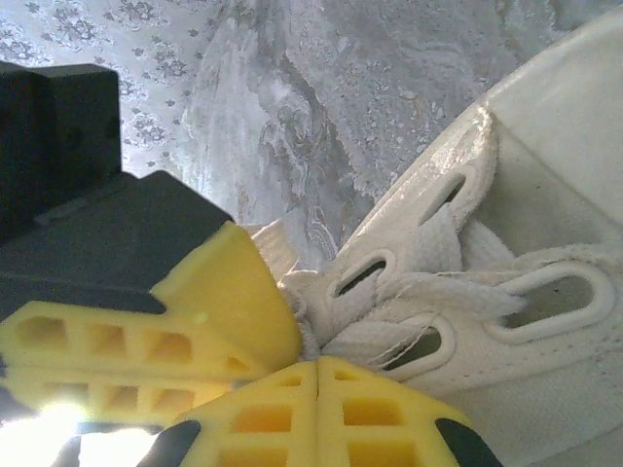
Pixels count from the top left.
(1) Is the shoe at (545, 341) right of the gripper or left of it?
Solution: right
